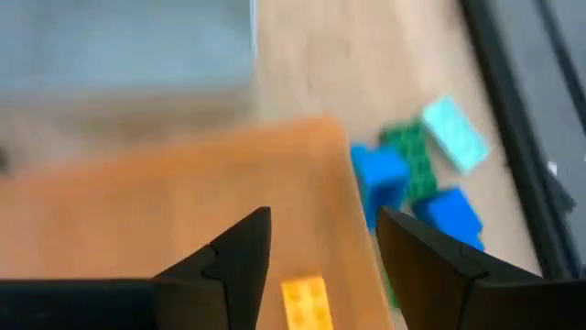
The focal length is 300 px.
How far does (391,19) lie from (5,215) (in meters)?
0.374

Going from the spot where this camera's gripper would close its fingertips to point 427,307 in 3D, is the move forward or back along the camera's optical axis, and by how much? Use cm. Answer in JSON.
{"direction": "back", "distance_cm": 3.7}

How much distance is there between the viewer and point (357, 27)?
11.21 inches

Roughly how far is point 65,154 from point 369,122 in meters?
0.260

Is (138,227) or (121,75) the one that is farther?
(121,75)

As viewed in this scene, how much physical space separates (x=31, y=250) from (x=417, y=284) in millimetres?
279

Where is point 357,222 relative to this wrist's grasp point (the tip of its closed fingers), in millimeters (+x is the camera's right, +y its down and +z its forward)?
(43, 28, 140)

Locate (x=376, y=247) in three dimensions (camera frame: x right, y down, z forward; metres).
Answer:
(0.069, 0.068, 0.246)

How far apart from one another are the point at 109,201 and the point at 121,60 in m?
0.124

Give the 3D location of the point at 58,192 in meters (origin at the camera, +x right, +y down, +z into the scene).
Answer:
(-0.190, 0.020, 0.235)

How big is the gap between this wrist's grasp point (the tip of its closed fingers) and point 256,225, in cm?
3.1

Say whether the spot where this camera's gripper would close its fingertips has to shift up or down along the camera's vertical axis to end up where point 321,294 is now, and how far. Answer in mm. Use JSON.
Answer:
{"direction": "down", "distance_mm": 74}

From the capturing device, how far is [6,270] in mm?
221

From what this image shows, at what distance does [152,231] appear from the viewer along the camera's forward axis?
23.4cm

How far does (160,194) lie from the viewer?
0.241 metres

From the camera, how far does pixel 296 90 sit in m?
0.268

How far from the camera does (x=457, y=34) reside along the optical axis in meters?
0.291

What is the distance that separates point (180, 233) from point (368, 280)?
0.513 ft

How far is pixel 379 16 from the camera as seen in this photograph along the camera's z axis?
28.9cm

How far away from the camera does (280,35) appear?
0.277 metres

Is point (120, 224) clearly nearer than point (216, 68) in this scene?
Yes

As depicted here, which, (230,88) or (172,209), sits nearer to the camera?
(172,209)

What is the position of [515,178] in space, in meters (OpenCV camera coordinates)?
(0.201, 0.011, 0.265)

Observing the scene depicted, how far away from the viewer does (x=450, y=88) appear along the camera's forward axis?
0.280 metres

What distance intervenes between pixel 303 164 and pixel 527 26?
0.915ft
